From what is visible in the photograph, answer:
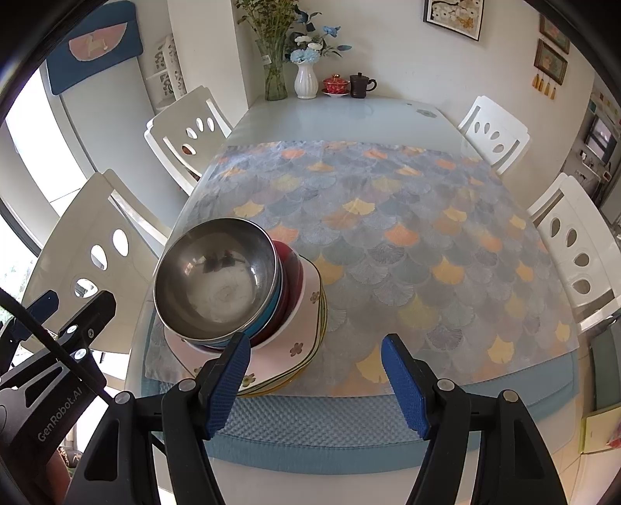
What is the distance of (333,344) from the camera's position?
28.1 centimetres

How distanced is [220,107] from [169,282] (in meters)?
0.880

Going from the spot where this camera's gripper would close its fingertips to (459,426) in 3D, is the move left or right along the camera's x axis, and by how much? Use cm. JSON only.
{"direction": "right", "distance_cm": 4.3}

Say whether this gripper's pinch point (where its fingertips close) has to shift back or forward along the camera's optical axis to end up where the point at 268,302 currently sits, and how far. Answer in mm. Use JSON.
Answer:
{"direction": "forward", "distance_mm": 48}

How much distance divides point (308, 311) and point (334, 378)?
0.283ft

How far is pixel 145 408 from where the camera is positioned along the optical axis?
0.061 m

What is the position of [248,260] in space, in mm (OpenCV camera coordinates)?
(-59, -14, 216)

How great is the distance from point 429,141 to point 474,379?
2.089 feet

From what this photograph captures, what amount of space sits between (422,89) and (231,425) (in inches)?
50.16

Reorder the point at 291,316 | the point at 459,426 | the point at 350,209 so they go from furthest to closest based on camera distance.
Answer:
the point at 350,209 → the point at 291,316 → the point at 459,426

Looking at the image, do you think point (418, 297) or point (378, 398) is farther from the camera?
point (418, 297)

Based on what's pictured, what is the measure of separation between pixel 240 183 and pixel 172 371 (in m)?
0.370

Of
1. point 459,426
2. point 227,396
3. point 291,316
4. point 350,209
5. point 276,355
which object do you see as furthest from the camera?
point 350,209

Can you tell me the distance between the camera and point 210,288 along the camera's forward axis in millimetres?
222

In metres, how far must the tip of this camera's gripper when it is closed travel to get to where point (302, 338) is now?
0.115

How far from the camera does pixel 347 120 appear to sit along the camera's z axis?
630mm

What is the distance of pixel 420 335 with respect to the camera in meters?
0.279

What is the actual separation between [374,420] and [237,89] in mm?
1022

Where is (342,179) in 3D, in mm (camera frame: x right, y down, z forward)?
(59, -190, 447)

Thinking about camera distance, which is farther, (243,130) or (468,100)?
(468,100)

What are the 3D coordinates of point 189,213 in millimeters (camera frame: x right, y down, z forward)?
(-241, -123, 417)

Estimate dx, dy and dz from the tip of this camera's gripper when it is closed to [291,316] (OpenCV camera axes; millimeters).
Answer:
(-18, -3, 64)

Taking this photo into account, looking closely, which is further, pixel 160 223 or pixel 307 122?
pixel 307 122

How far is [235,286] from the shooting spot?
224 mm

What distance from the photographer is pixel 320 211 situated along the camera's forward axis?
398mm

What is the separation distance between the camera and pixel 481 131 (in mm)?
625

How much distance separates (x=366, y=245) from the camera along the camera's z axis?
35.7cm
